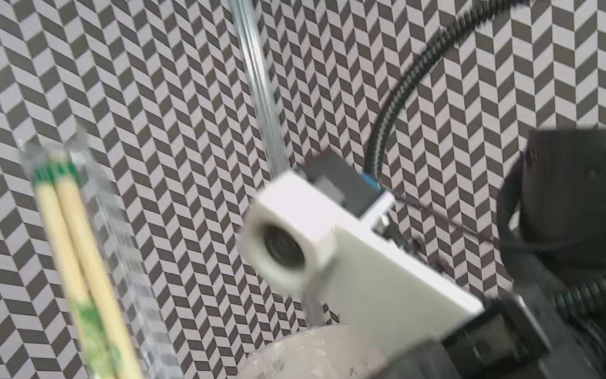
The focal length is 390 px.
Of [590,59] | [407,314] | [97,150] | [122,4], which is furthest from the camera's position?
[122,4]

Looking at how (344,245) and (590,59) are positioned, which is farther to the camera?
(590,59)

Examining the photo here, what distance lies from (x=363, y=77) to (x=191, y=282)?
436mm

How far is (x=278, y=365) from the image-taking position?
0.512 m

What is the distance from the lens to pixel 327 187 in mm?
148

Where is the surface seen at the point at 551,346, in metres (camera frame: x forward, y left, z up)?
(0.095, -0.067, -0.039)

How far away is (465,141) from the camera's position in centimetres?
57.2

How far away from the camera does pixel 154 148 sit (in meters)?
0.675

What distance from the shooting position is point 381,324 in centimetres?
13.7

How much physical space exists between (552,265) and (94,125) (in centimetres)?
62.0

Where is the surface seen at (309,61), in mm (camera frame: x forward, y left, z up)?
(740, -20, 204)

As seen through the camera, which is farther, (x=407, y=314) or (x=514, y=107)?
(x=514, y=107)

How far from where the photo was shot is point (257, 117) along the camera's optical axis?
81.7cm

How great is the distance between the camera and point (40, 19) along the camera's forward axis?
593mm

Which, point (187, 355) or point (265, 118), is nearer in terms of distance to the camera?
point (187, 355)

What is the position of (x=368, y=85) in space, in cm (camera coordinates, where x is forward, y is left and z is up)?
(66.8, -11.4, 15.4)

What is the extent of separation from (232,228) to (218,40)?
1.026ft

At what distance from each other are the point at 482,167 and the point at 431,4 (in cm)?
22.2

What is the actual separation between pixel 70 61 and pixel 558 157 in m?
0.629

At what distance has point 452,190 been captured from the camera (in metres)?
0.598

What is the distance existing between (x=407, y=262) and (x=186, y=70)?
2.186 feet

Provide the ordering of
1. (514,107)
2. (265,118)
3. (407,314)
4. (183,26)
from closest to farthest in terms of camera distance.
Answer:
(407,314)
(514,107)
(183,26)
(265,118)

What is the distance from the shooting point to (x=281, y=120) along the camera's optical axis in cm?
81.8
